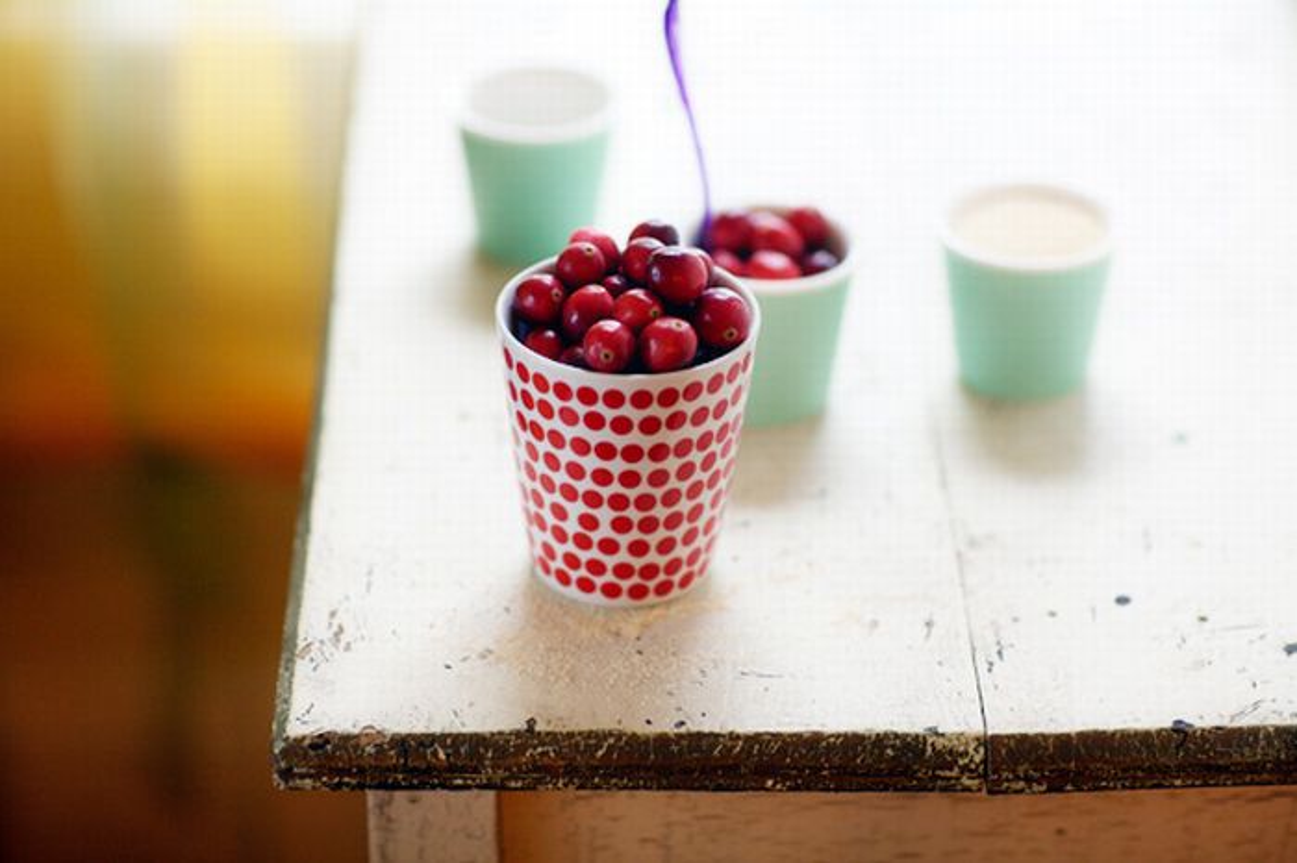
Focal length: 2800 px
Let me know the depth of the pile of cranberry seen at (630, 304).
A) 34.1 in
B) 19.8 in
A
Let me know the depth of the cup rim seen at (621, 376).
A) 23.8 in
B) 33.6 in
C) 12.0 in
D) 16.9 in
B
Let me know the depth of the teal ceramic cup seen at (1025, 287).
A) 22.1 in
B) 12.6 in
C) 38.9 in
C
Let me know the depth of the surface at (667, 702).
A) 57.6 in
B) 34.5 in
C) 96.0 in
B
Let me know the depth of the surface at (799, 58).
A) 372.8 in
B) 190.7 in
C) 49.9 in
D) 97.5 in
C
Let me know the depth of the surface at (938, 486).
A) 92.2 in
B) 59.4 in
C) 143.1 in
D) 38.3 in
D
